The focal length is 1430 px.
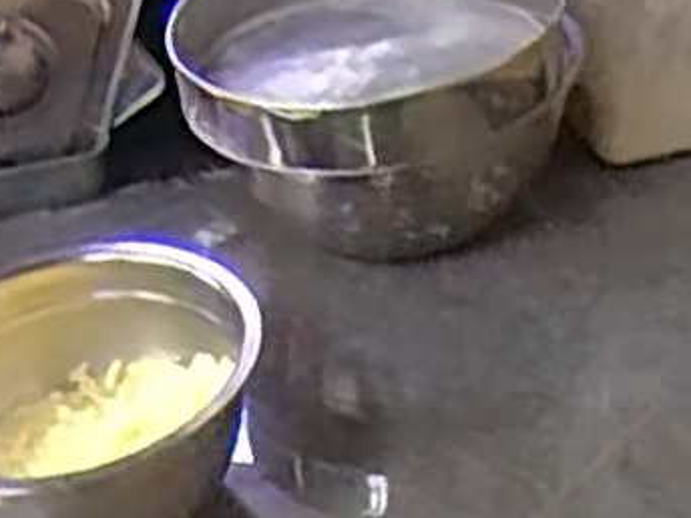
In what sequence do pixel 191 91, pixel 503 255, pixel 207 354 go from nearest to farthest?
pixel 207 354 < pixel 191 91 < pixel 503 255

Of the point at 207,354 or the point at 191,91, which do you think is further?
the point at 191,91

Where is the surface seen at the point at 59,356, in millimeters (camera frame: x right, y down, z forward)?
(-163, 56, 815)

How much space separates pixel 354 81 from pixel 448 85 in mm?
61

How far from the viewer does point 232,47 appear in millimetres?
961

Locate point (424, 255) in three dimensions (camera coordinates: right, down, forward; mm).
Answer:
(50, -2, 908)

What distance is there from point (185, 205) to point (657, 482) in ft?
1.36

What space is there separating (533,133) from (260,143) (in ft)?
0.65

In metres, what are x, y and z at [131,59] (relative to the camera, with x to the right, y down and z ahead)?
(-0.156, -0.146, 1.052)

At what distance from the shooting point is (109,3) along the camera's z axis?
3.381ft

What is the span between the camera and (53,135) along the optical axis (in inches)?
41.55

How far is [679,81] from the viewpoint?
3.300ft

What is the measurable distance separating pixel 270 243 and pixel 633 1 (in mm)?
294

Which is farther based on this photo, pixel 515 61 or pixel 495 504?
pixel 515 61

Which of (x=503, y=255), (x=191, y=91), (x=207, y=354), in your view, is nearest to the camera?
(x=207, y=354)

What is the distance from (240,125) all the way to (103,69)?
8.75 inches

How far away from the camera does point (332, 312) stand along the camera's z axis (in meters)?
0.94

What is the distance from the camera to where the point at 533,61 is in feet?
3.01

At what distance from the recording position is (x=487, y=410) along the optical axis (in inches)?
33.69

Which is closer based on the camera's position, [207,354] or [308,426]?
[207,354]

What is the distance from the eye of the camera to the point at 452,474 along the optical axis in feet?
2.81

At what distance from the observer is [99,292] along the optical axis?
0.80 m

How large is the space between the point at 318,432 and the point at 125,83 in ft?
1.00
